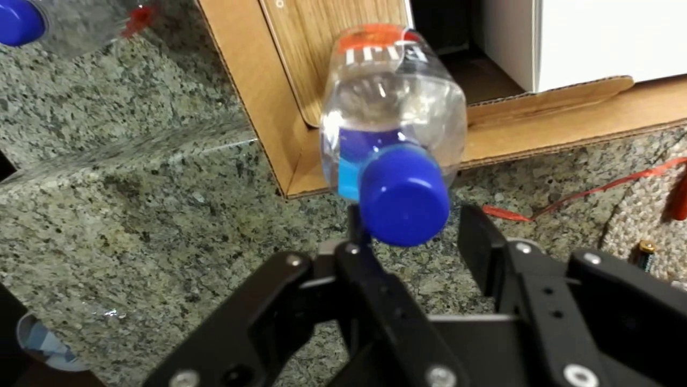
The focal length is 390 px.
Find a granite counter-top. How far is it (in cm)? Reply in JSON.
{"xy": [144, 221], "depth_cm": 43.3}
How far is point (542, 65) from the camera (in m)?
0.222
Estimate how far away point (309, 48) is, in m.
0.277
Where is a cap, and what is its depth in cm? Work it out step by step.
Pixel: (404, 192)
Opposite edges: (359, 204), (446, 187)
Apparent span = √((446 − 359)² + (204 − 187)²) = 89 px
Actual span ≈ 3.0 cm
Depth = focal length × actual span ÷ apparent span = 390 × 3.0 ÷ 89 = 13.1 cm
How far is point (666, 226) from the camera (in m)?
0.400
